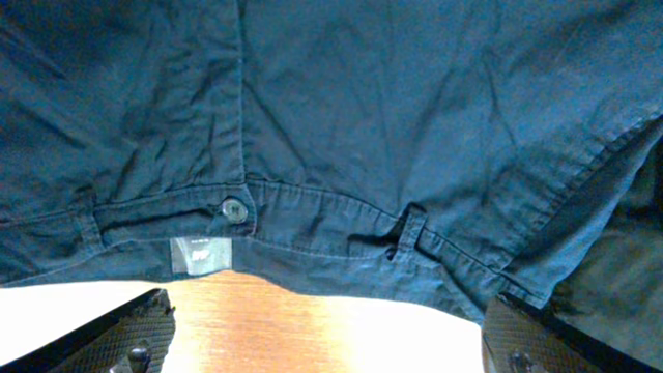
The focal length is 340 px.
Input: Determine whether the navy cloth located at (x=427, y=133) is within 8cm of the end-effector fingertips.
Output: No.
